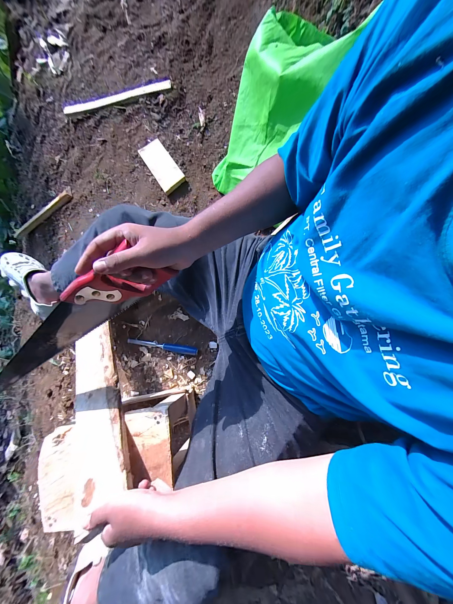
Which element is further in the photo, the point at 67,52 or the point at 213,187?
the point at 67,52

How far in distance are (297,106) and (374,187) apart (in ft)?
1.428

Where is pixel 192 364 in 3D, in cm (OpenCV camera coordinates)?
(-10.0, 18.6, 62.8)

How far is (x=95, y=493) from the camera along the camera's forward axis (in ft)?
1.106

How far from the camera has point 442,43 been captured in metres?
0.122

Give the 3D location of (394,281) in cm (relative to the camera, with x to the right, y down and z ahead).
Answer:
(13.6, -1.6, 17.0)

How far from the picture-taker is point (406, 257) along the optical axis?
156mm

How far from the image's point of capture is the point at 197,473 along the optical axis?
354 mm

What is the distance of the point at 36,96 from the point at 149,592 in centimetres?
195.6

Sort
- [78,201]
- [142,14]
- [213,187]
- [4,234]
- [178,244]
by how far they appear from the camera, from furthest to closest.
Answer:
[4,234] → [142,14] → [78,201] → [213,187] → [178,244]

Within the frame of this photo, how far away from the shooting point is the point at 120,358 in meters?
0.655

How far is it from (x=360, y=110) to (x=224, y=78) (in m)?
1.005

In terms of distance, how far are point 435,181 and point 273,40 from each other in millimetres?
668

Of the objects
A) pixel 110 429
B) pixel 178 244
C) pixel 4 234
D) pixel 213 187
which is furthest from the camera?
pixel 4 234

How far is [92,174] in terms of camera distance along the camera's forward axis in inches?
33.94

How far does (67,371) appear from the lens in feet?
2.413

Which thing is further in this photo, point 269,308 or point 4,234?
point 4,234

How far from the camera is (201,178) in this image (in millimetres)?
752

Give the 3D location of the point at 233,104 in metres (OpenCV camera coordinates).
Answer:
(0.026, -0.744, 0.794)

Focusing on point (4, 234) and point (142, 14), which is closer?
point (142, 14)

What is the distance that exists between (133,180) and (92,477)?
887 millimetres

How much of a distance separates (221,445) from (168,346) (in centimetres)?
33.6

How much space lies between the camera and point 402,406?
7.20 inches
